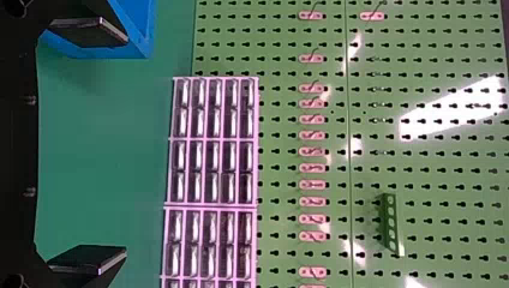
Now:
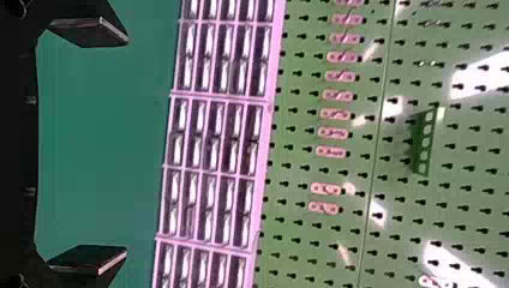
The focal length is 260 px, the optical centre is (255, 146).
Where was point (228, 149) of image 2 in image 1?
[223, 254]
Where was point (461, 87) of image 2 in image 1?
[410, 169]
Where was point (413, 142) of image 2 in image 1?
[381, 220]
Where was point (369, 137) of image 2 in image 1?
[343, 219]
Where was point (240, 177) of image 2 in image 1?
[237, 280]
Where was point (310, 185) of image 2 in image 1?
[298, 269]
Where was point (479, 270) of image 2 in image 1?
out of view
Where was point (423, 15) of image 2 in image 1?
[371, 113]
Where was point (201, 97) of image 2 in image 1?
[194, 208]
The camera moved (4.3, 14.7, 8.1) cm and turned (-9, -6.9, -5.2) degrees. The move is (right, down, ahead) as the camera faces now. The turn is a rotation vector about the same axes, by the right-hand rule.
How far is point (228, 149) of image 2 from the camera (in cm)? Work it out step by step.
In image 1: (223, 254)
Lens distortion: small
Without the rotation = (223, 254) rotated by (9, 6.9, 5.2) degrees = (248, 206)
Shift in y = 206 - 149 = 57 px
Pixels from centre = 206 - 146 = 60 px
Depth = (focal length * move down - pixels from centre * move ahead) / shift = (260 * 14.7 - 60 * 8.1) / 57 = (3822 - 486) / 57 = 3336 / 57 = 58.5 cm
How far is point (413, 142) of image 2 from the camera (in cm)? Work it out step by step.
In image 1: (381, 220)
Lens distortion: small
Without the rotation = (381, 220) rotated by (9, 6.9, 5.2) degrees = (411, 194)
Shift in y = 194 - 142 = 52 px
Pixels from centre = 194 - 146 = 48 px
Depth = (focal length * move down - pixels from centre * move ahead) / shift = (260 * 14.7 - 48 * 8.1) / 52 = (3822 - 388.8) / 52 = 3433.2 / 52 = 66.0 cm
